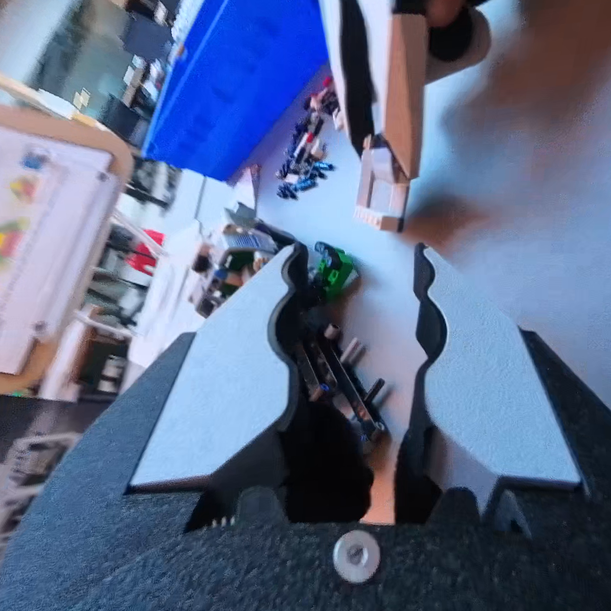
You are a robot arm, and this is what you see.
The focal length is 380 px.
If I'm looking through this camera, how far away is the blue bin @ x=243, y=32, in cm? 36.3
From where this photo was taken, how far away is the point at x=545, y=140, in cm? 15.4
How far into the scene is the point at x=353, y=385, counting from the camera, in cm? 20.6
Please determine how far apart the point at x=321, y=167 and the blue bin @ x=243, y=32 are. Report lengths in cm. 16.2
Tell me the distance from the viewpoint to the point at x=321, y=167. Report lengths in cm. 32.2
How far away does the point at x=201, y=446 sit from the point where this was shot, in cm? 7.2
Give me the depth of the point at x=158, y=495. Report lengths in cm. 6.6
